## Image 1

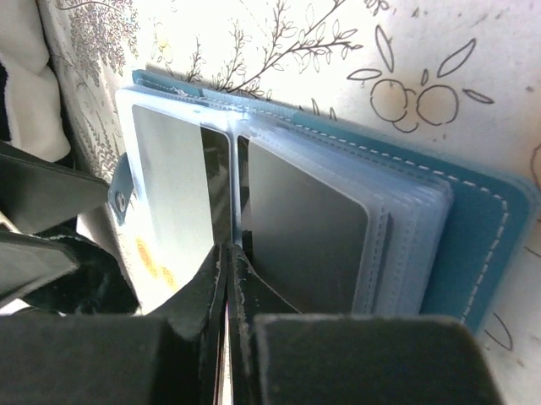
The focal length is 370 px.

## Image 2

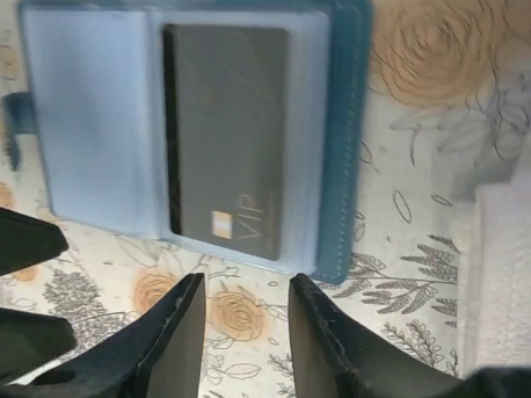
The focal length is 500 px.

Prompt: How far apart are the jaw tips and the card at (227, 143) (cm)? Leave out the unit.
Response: 6.2

